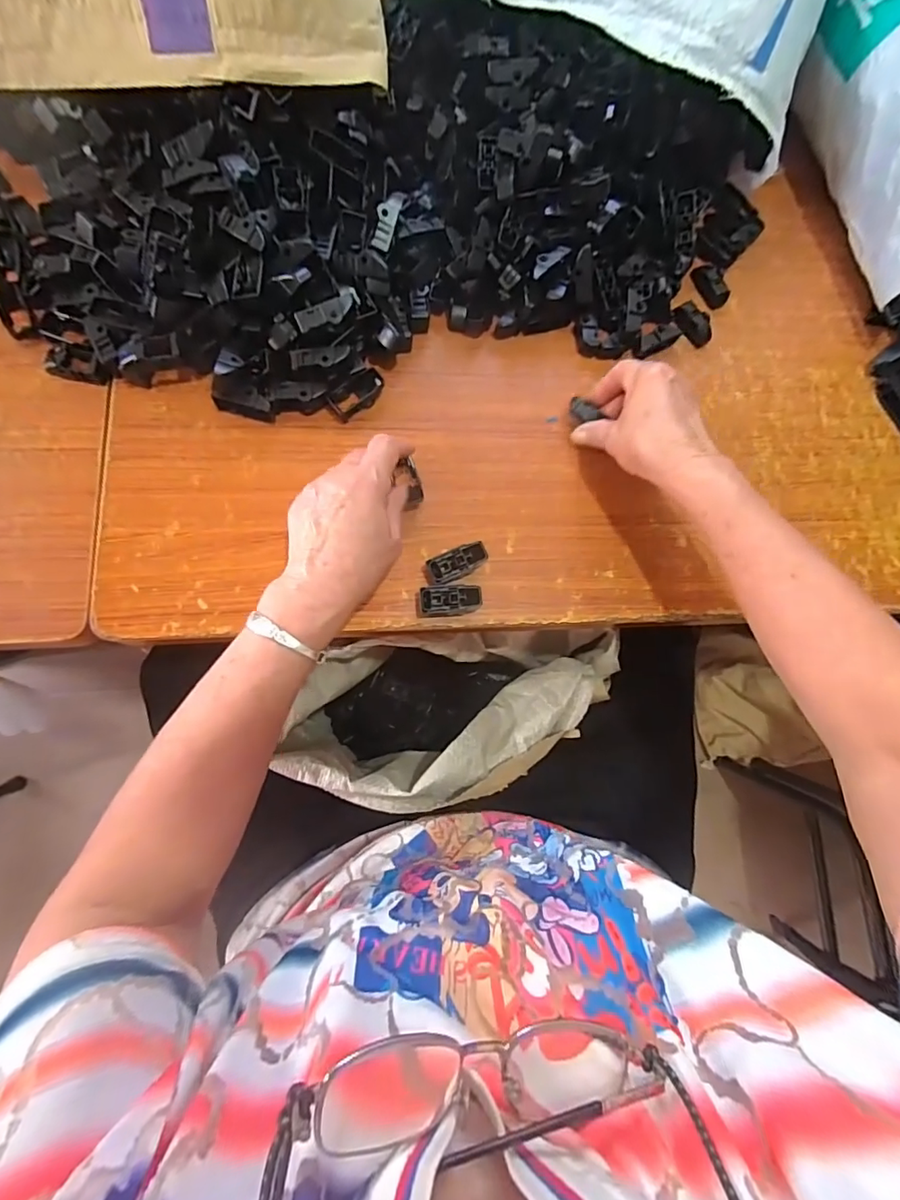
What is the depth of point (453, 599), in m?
0.408
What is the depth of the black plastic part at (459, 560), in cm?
42.7
